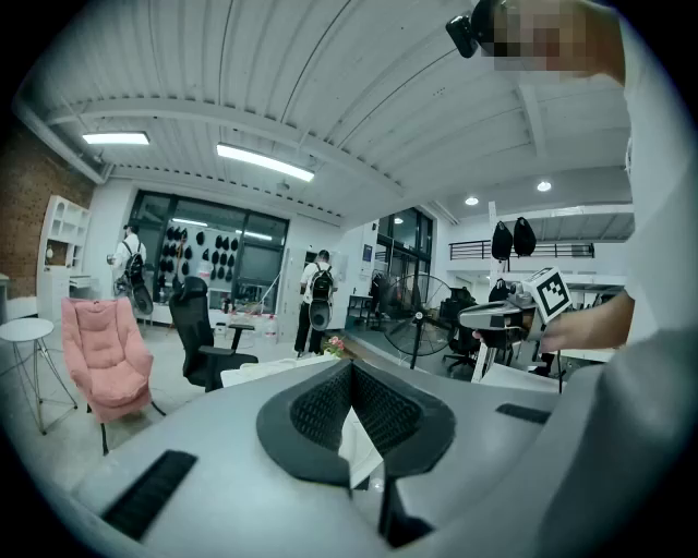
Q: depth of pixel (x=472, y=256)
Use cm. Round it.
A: 520 centimeters
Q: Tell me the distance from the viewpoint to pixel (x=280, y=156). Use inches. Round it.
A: 76 inches
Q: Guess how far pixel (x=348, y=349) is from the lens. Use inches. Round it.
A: 107 inches
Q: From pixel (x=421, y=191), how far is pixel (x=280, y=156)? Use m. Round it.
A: 2.14 meters
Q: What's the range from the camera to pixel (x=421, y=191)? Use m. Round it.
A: 2.21 meters
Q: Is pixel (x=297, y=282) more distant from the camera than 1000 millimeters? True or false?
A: True
